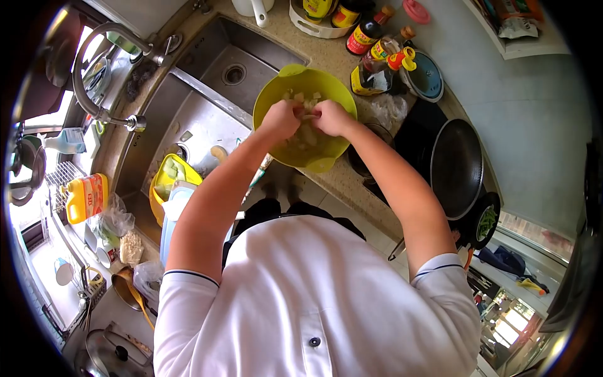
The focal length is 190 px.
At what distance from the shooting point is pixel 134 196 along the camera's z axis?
0.64 m

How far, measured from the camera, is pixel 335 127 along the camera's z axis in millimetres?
382

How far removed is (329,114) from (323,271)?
0.997 feet

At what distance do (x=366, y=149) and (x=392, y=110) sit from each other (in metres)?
0.26

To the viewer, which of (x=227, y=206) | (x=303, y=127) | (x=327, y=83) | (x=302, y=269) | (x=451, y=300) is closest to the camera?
(x=451, y=300)

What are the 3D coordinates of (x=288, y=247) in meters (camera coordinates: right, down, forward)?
(-0.028, 0.103, 0.311)

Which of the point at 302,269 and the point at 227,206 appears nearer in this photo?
the point at 302,269

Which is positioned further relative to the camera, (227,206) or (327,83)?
(327,83)

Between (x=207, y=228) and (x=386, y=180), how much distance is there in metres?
0.31

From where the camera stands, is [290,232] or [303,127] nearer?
[290,232]

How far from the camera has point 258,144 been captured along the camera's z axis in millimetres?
337

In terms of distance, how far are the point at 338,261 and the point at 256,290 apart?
0.426 ft

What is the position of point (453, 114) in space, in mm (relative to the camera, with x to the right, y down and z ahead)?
(586, -281, 555)

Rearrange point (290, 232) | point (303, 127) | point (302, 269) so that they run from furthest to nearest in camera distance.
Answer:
point (303, 127) > point (290, 232) > point (302, 269)

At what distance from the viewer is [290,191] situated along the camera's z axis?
1297mm

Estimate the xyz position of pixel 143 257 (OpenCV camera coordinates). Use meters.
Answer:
(-0.623, 0.275, 0.507)

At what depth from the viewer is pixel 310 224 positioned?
36.9 cm

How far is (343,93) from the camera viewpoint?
41.7cm

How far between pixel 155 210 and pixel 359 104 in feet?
2.78

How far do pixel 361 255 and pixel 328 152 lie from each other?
0.28 metres

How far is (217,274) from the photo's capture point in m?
0.24

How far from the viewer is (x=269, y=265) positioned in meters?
0.28

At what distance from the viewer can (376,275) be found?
23.7cm
